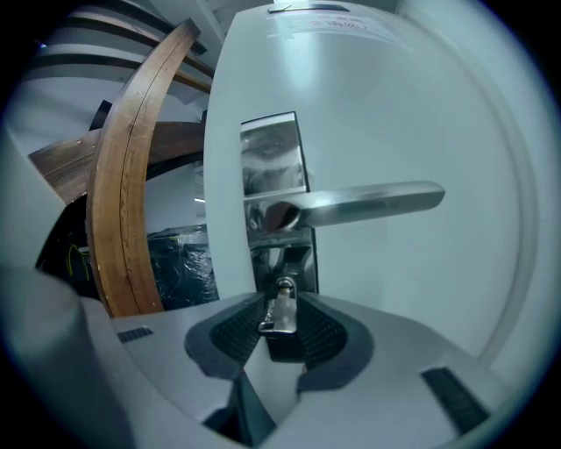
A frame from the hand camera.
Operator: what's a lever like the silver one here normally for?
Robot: It's normally pushed down to release the latch so the door can be opened.
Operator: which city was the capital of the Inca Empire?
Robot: Cusco was the capital of the Inca Empire.
Operator: The small silver key at (281, 312) and point (214, 251): which is further from the camera? Tell me briefly.
Robot: The farther one is point (214, 251).
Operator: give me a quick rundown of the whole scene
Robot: A fisheye view shows a pale door with a silver lever handle, and a small silver metal piece sits at the lock below it between two dark-padded gripper jaws. On the left, past the door edge, there are brown curved pieces and something dark and shiny like plastic wrap.
Operator: Point (306, 245) or point (202, 268), which one's closer? Tell me briefly.
Robot: Closer: point (306, 245)
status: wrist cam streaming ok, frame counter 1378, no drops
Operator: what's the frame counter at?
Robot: The frame counter is at 1378.
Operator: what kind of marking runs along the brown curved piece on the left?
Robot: It has a thin dark line running lengthwise along its brown surface.
Operator: distance camera point (332, 261)
I need it in millimetres. Tell me briefly.
Robot: 120 millimeters from the camera.
Operator: Need depth of the keyhole cylinder at (285, 283) from the camera. I need it in millimetres. Tell me briefly.
Robot: Roughly 122 millimeters.
